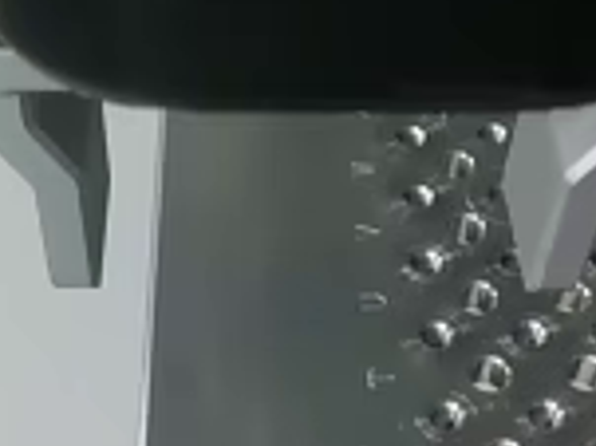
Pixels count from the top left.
1. Looking at this photo, what's the depth of the spot at pixel (x=428, y=436)?
Options: 9.8 inches | 38.1 inches | 19.3 inches | 4.9 inches
9.8 inches
2. If I'm looking through this camera, how far away is the spot at pixel (x=100, y=341)?
Options: 21.9 inches | 10.5 inches
10.5 inches
3. How far into the scene is the spot at pixel (x=203, y=199), counting from the camera?
Options: 6.6 inches | 11.4 inches
11.4 inches
4. What distance is there between the spot at pixel (x=144, y=151) and the spot at pixel (x=290, y=175)?
Options: 0.8 inches | 1.6 inches | 0.4 inches
1.6 inches
5. How far does the spot at pixel (x=144, y=151) lie from the point of view of this shot?
Options: 110.7 inches | 52.9 inches | 25.3 inches | 12.1 inches
12.1 inches
